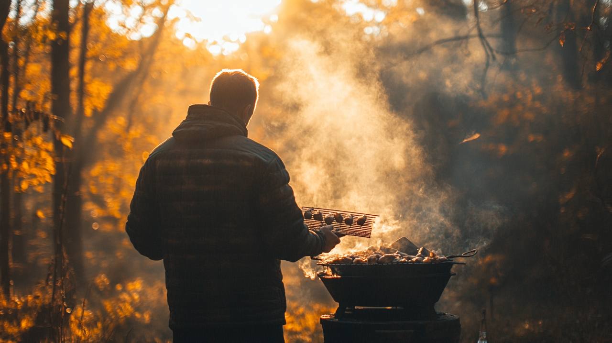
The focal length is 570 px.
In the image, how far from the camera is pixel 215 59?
763 inches

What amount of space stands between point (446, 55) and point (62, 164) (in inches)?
278

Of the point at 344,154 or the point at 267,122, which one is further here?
the point at 267,122

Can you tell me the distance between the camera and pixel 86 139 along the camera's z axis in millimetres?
16000

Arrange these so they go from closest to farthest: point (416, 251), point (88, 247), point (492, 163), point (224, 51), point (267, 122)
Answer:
point (416, 251)
point (492, 163)
point (267, 122)
point (224, 51)
point (88, 247)

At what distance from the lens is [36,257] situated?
1839 cm

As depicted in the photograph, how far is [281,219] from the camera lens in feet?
9.57

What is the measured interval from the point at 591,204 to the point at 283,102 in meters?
6.32

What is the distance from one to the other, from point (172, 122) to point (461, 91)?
12.4 m

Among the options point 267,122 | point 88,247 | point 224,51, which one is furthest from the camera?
point 88,247

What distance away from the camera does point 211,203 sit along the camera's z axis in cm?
287

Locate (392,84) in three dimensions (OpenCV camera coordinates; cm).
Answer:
(160, -161, 1065)

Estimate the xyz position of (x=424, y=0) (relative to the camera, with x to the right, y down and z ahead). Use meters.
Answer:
(2.37, -3.41, 11.43)

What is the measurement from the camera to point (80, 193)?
1081cm

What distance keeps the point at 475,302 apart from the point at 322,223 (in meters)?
4.82

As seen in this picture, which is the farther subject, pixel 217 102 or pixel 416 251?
pixel 416 251

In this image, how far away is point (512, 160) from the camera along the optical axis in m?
9.40

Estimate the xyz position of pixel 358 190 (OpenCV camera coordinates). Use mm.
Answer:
(838, 296, 9086)

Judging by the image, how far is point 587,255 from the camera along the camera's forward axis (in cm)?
829

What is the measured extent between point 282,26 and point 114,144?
22.0 feet

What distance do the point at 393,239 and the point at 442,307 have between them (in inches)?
63.0

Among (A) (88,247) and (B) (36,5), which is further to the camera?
(A) (88,247)

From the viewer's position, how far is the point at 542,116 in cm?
932
